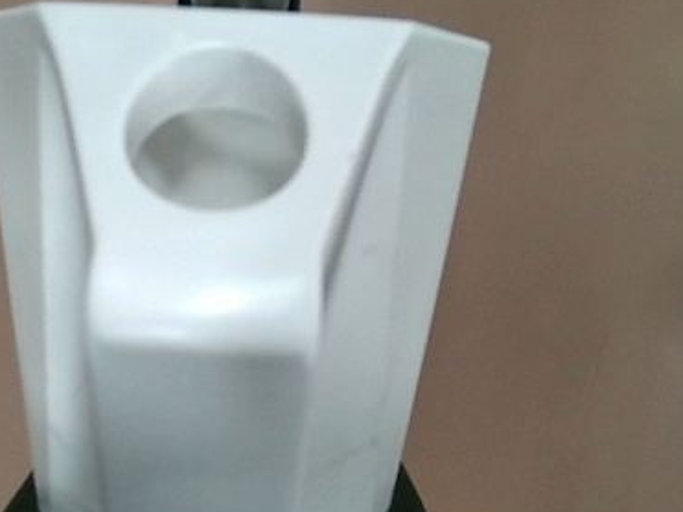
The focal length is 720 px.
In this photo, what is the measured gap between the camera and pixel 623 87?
0.699m

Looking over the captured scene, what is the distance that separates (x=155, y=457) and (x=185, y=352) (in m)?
0.022

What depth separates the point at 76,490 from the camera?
12.6 cm

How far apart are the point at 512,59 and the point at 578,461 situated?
0.360 m

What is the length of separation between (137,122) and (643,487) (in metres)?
0.643

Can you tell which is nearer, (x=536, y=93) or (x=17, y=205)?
(x=17, y=205)

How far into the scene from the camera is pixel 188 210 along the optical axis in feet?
0.322

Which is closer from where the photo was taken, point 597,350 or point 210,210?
point 210,210

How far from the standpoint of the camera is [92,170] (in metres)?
0.094

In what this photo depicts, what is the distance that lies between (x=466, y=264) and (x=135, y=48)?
54.9 cm

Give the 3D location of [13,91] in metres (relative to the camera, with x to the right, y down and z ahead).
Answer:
(-0.050, -0.025, 0.105)

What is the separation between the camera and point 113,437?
10.3 cm

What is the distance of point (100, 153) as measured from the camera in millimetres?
94

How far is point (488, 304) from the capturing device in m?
0.627

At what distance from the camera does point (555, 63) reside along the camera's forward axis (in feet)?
2.247

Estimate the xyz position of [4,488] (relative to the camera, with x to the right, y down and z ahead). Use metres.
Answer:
(-0.251, 0.174, 0.509)

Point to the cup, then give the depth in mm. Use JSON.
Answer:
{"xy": [223, 349], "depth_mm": 96}
